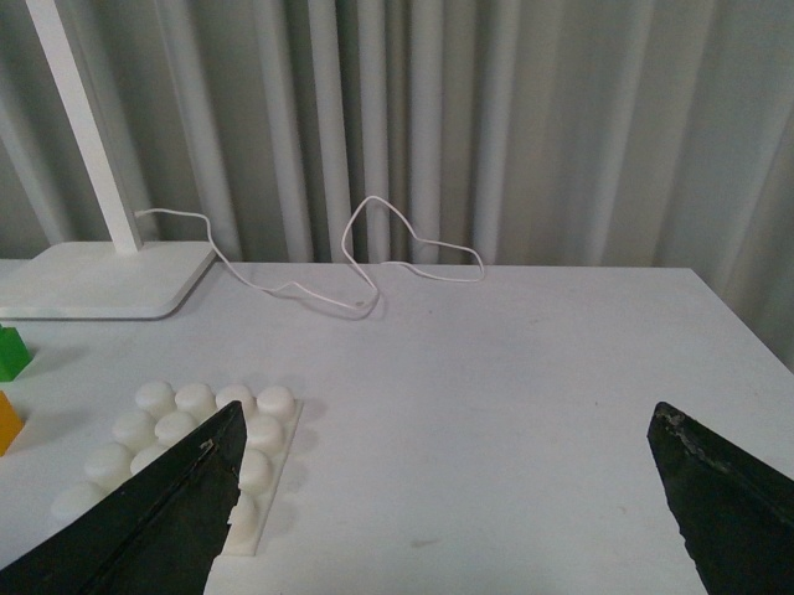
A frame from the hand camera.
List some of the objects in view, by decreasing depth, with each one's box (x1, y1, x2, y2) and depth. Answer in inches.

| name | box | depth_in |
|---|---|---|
| white desk lamp | [0, 0, 215, 319] | 21.4 |
| green block | [0, 326, 32, 382] | 16.7 |
| orange block | [0, 390, 24, 456] | 14.1 |
| white egg tray | [51, 382, 303, 555] | 14.0 |

